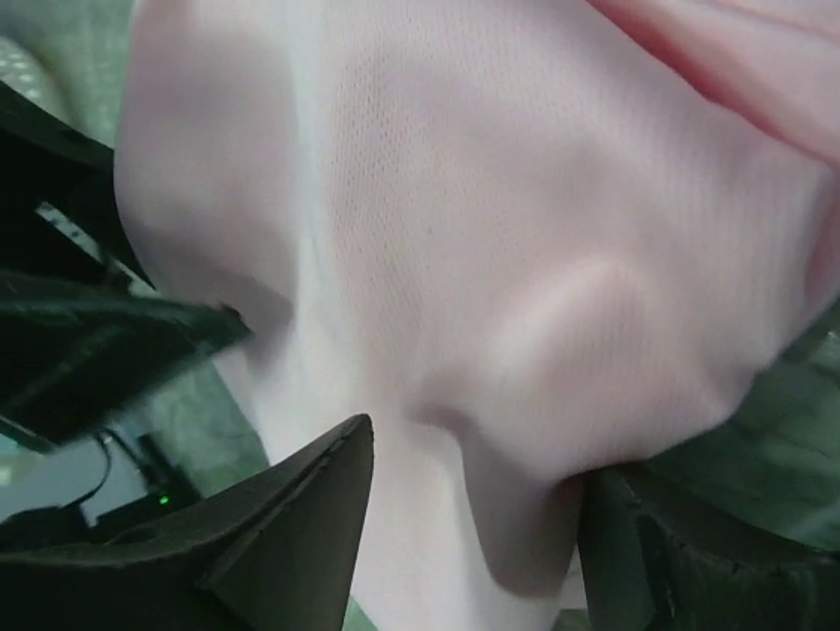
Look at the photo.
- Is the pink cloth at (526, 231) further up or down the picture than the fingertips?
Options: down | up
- up
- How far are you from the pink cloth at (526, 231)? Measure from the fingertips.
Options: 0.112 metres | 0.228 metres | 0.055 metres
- 0.055 metres
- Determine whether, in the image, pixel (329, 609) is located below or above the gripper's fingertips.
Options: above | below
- below
